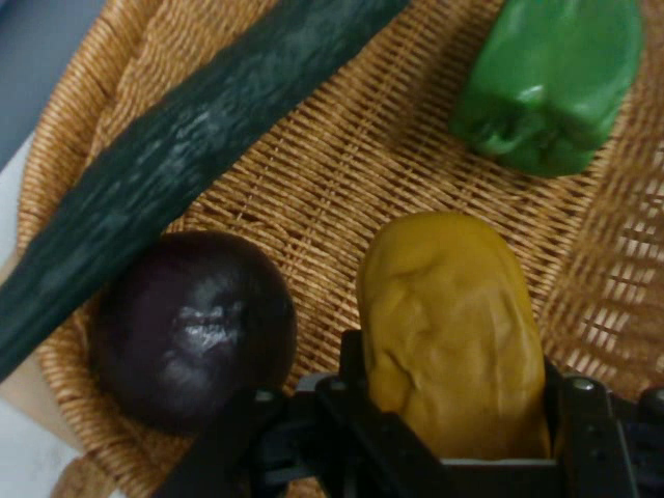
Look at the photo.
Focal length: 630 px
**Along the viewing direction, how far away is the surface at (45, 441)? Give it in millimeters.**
287

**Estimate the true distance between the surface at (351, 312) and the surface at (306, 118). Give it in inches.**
3.8

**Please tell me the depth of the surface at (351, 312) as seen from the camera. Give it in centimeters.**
29.2

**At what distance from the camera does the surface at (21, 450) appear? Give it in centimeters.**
28.7

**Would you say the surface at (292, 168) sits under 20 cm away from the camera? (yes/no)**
no

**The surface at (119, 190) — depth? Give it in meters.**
0.222

